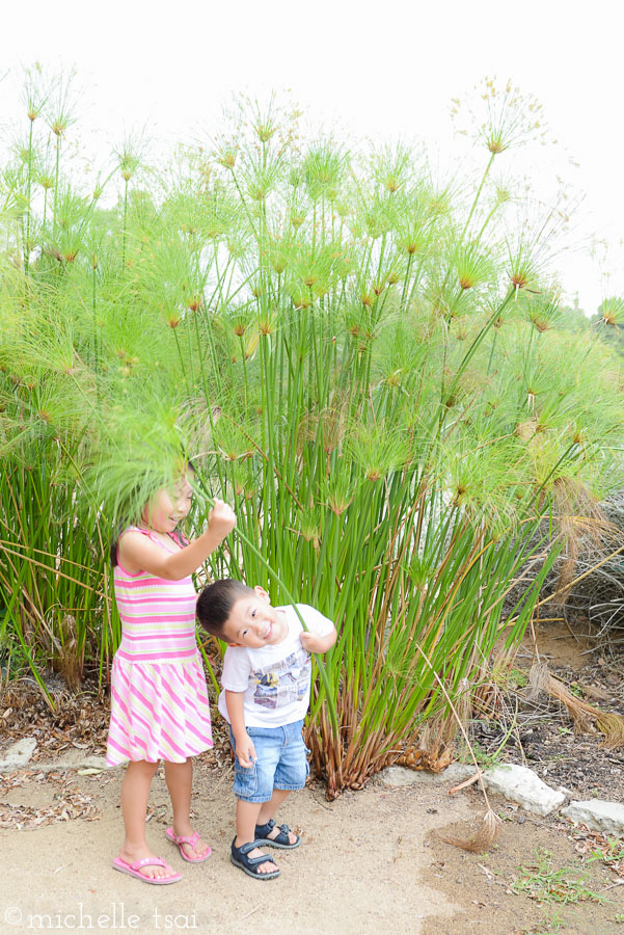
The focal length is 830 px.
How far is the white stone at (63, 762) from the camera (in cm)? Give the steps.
Opposite edges: (28, 765), (105, 761)
Actual size: about 27.5 cm
Size in the image = sqrt((105 - 28)^2 + (765 - 761)^2) = 77 px
Depth = focal length * actual size / size in the image = 830 * 27.5 / 77 = 296.4 cm
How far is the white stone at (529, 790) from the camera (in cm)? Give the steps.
Opposite edges: (486, 770), (558, 809)
Actual size: about 27.6 cm
Size in the image = sqrt((558 - 486)^2 + (809 - 770)^2) = 82 px
Depth = focal length * actual size / size in the image = 830 * 27.6 / 82 = 279.4 cm
